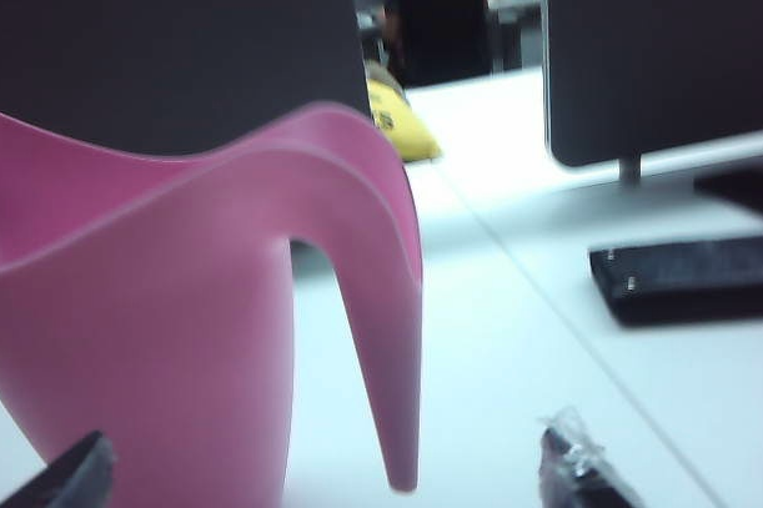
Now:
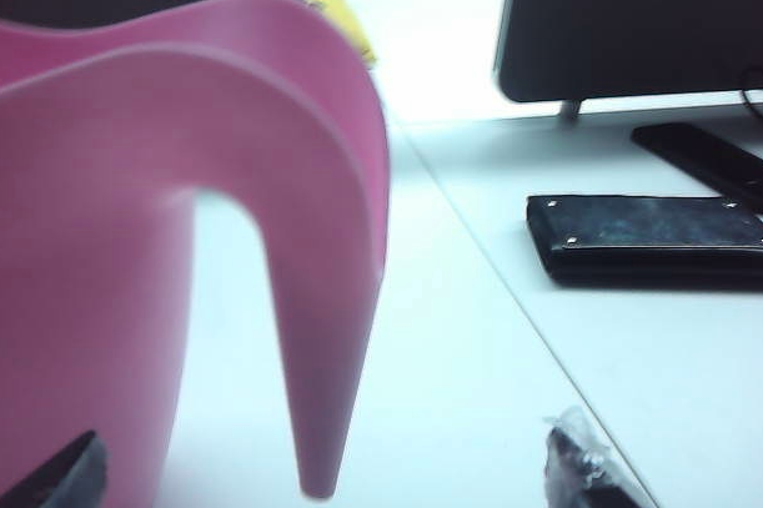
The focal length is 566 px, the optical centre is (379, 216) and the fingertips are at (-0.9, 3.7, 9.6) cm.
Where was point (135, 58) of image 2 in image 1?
[246, 157]
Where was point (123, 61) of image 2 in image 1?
[239, 160]
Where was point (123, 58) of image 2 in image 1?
[238, 158]
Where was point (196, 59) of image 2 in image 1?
[283, 153]
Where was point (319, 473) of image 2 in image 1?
[400, 464]
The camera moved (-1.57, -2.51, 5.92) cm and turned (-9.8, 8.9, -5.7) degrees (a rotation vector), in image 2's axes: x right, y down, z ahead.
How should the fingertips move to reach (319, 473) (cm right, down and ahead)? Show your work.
Same point in image 1: (400, 464)
Lens distortion: small
With the camera's turn undone = (400, 464) rotated by (9.8, -8.9, 5.7) degrees = (294, 354)
Parallax in y = 354 − 473 = -119 px
Pixels from centre = 354 − 216 = 138 px
Depth = (focal length × move down − pixels from centre × move ahead) ÷ parallax = (566 × (-2.51) − 138 × 5.92) ÷ (-119) = (-1420.66 − 816.96) ÷ (-119) = -2237.62 ÷ (-119) = 18.8 cm
Right of the camera = (x − centre x) × depth ÷ focal length = (319 − 379) × 18.8 ÷ 566 = -2.0 cm
Down from the camera = (y − centre y) × depth ÷ focal length = (473 − 216) × 18.8 ÷ 566 = 8.5 cm
Offset = (right, down, depth) − fingertips = (-2.0, 8.5, 18.8) − (-0.9, 3.7, 9.6) = (-1.1, 4.8, 9.2) cm
If I closed now, would that point be between the fingertips? no
